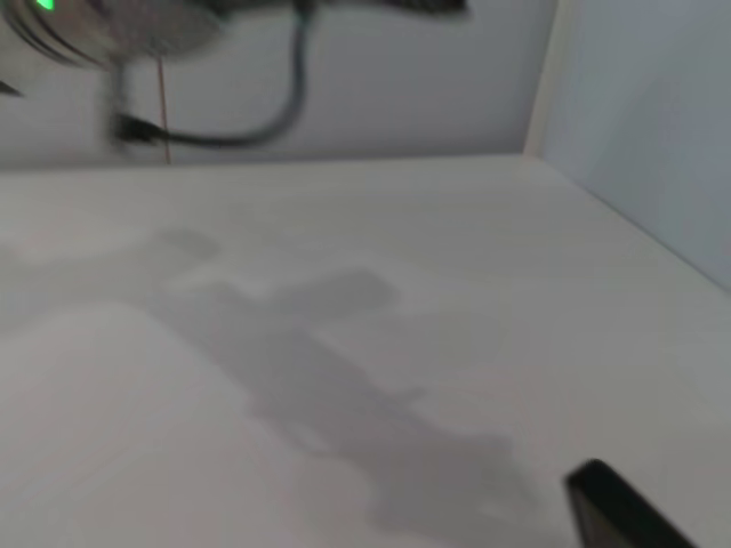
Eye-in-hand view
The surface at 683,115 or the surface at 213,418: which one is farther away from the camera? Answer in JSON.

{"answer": "surface at 683,115"}

